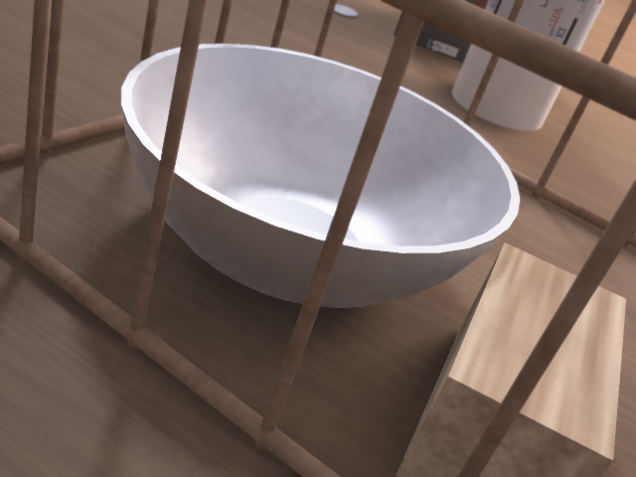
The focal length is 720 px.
1. how about the block @ 493,359, is it farther than 3 inches from the camera
Yes
2. how about the bowl @ 298,168, is it farther than 20 inches from the camera
No
3. how about the spot at 186,52, is it farther than 9.2 inches from the camera
No
4. how about the spot at 118,185, is it farther than 5 inches from the camera
Yes
5. how about the spot at 382,238, is it farther than 20 inches from the camera
No
6. how about the spot at 539,308, is it farther than 20 inches from the camera
No
